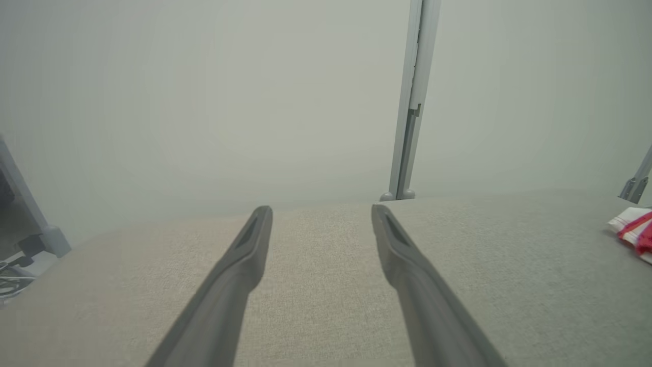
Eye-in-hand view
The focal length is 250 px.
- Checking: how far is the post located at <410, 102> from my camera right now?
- Around 693 mm
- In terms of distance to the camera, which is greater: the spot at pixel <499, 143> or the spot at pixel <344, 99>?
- The spot at pixel <499, 143>
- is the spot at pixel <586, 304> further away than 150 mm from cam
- Yes
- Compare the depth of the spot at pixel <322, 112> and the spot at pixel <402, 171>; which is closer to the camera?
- The spot at pixel <322, 112>
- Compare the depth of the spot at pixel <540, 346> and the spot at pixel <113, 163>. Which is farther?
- The spot at pixel <113, 163>
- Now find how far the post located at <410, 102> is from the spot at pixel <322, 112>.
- Around 252 mm
